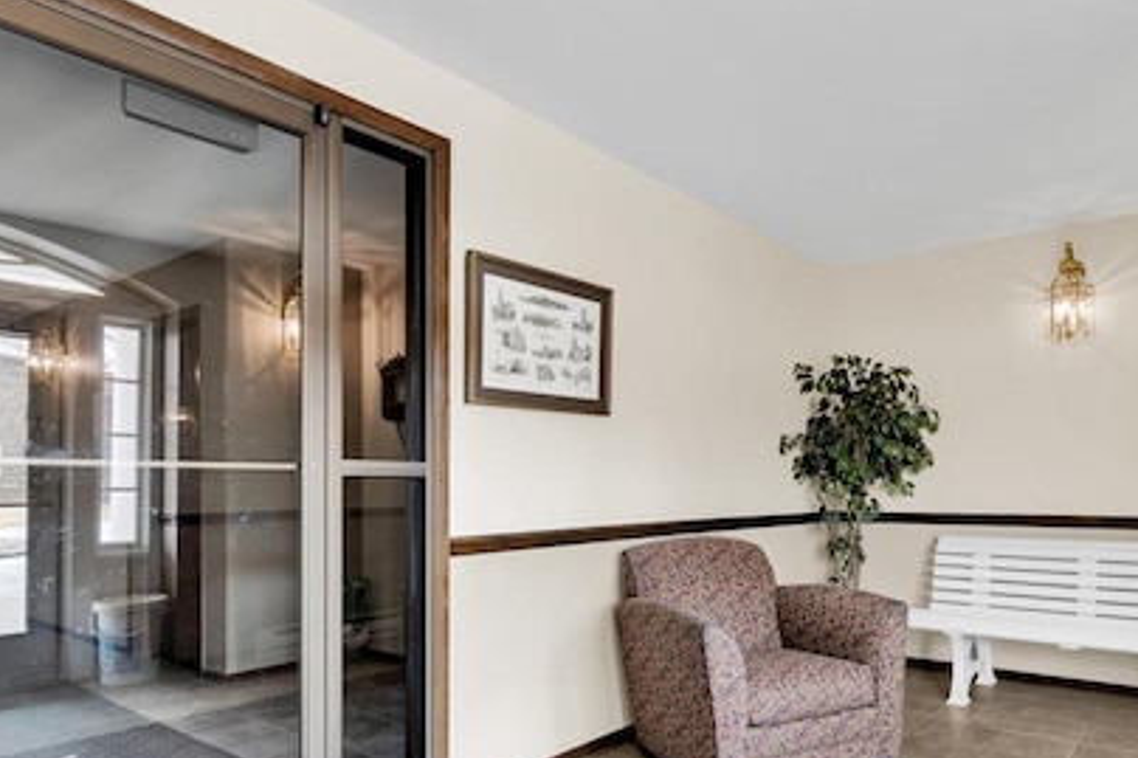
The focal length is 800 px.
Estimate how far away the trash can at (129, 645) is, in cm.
207.3
